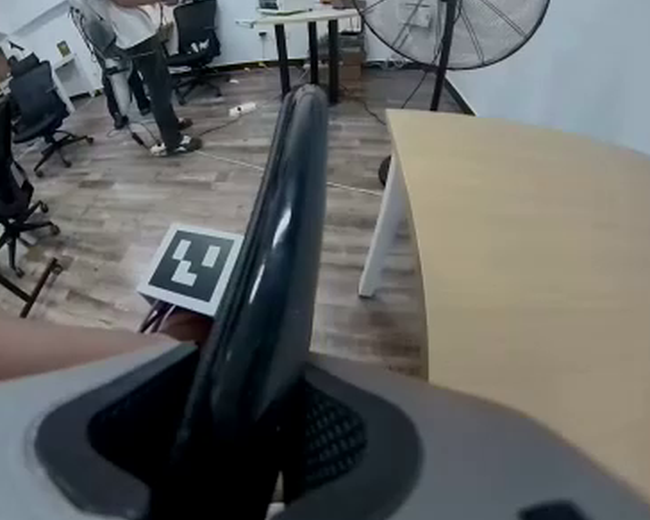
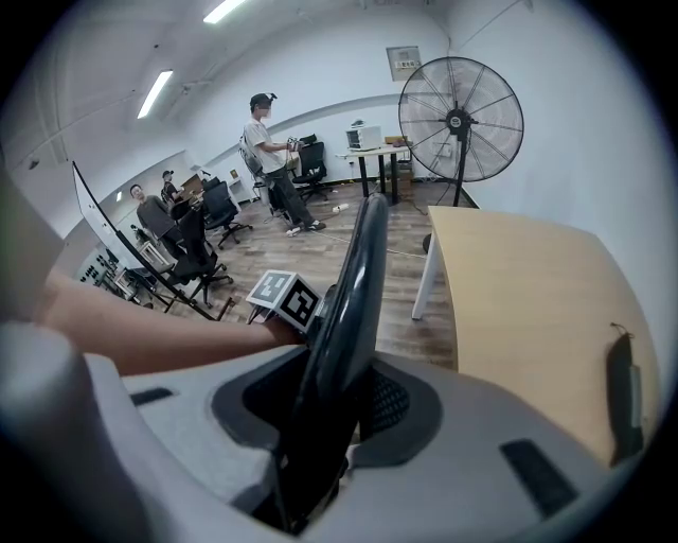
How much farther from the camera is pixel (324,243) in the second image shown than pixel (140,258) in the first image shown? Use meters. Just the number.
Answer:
0.64
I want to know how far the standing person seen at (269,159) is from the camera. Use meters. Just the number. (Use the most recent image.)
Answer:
1.52
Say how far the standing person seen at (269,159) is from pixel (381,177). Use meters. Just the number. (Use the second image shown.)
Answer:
1.71
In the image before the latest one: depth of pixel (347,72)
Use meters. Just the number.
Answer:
2.42
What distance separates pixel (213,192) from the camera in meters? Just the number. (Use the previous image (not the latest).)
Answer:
1.50
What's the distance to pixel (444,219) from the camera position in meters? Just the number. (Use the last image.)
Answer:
0.46
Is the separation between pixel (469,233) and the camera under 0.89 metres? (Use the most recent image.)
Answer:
Yes.
